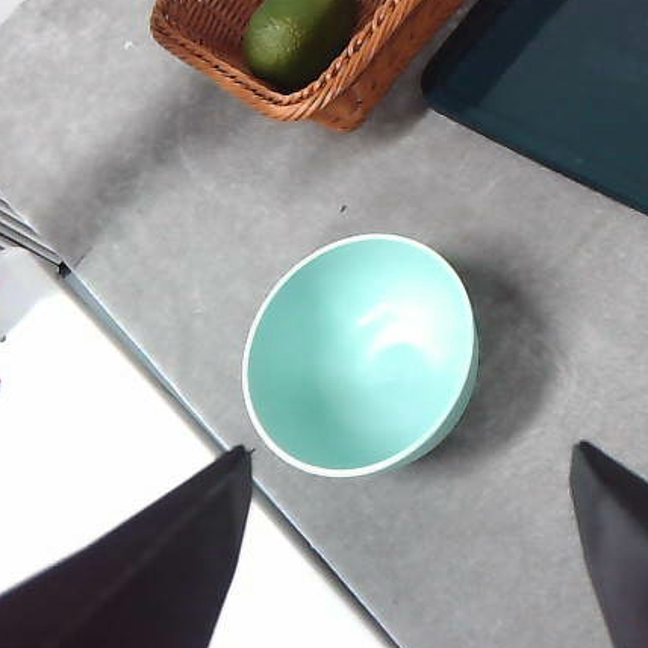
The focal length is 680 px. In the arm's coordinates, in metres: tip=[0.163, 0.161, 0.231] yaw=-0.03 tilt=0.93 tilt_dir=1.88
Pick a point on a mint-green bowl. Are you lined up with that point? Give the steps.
Mint-green bowl: at (358, 353)
Spot straight below the gripper: (604, 582)
Error right in the picture ≈ -0.116 m
Error up in the picture ≈ 0.120 m
Picture right, in the arm's axes = (cos(yaw), sin(yaw)) = (cos(-0.03), sin(-0.03)) = (1.000, -0.030)
Picture up, in the arm's axes = (-sin(yaw), cos(yaw)) = (0.030, 1.000)
Move = error right × picture right + error up × picture up = -0.116 × (1.000, -0.030) + 0.120 × (0.030, 1.000) = (-0.112, 0.123) m
Target = tip + move = (0.163, 0.161) + (-0.112, 0.123) = (0.051, 0.284) m
Distance to move = √((-0.112)² + 0.123²) = 0.166 m
Lined up (within 0.02 m)? 0.166 ≥ 0.02, so no
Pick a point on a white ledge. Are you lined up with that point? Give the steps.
White ledge: at (97, 503)
Spot straight below the gripper: (604, 582)
Error right in the picture ≈ -0.288 m
Error up in the picture ≈ 0.052 m
Picture right, in the arm's axes = (cos(yaw), sin(yaw)) = (cos(-0.03), sin(-0.03)) = (1.000, -0.030)
Picture up, in the arm's axes = (-sin(yaw), cos(yaw)) = (0.030, 1.000)
Move = error right × picture right + error up × picture up = -0.288 × (1.000, -0.030) + 0.052 × (0.030, 1.000) = (-0.286, 0.061) m
Target = tip + move = (0.163, 0.161) + (-0.286, 0.061) = (-0.123, 0.222) m
Distance to move = √((-0.286)² + 0.061²) = 0.292 m
Lined up (within 0.02 m)? 0.292 ≥ 0.02, so no
